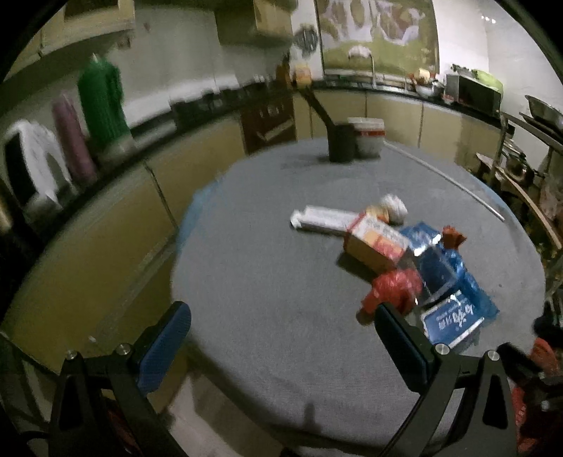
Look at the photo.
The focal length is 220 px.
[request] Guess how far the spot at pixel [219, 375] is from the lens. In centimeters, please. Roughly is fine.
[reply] roughly 22 cm
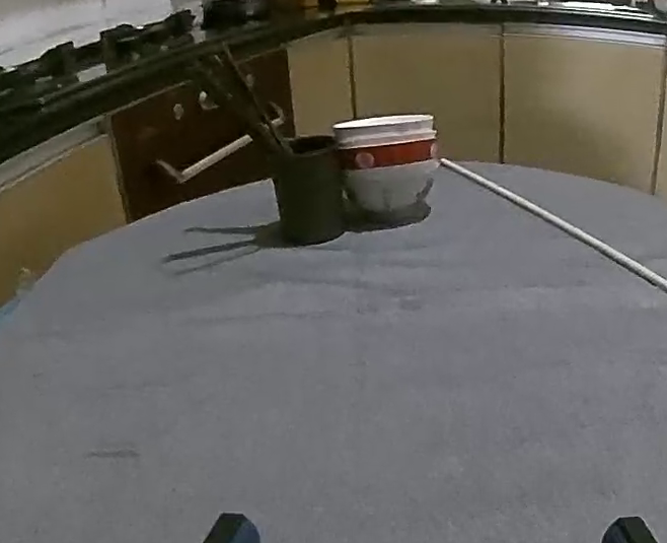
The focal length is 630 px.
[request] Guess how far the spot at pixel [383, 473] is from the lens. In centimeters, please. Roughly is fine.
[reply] roughly 37 cm
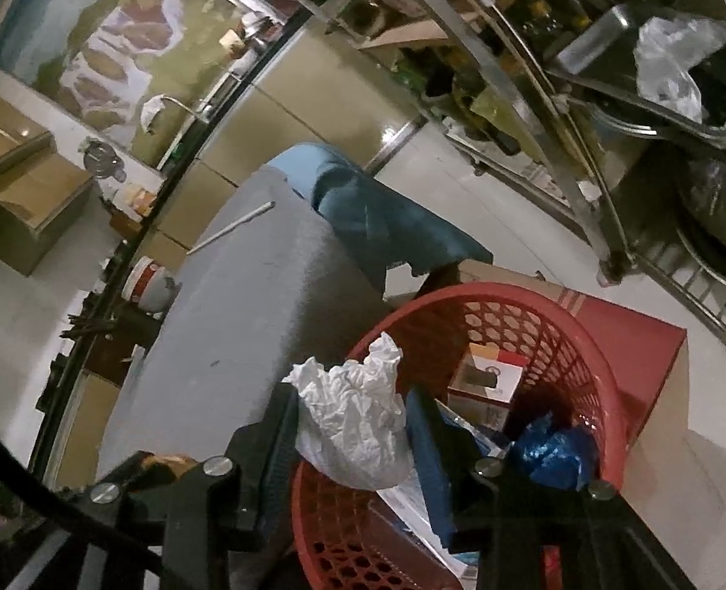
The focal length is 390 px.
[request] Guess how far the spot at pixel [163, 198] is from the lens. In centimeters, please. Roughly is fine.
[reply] roughly 168 cm
